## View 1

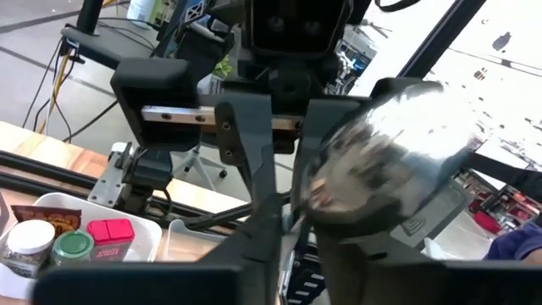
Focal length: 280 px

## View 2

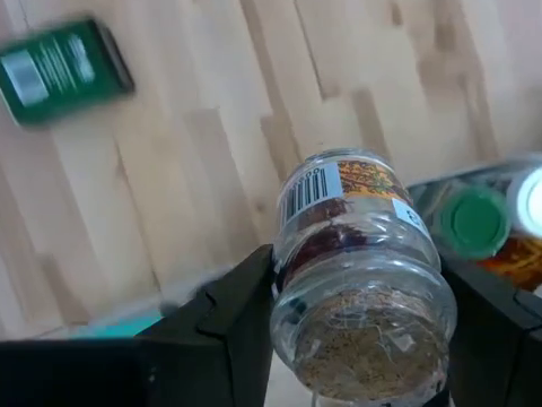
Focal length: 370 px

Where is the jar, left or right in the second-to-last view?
left
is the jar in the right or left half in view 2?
right
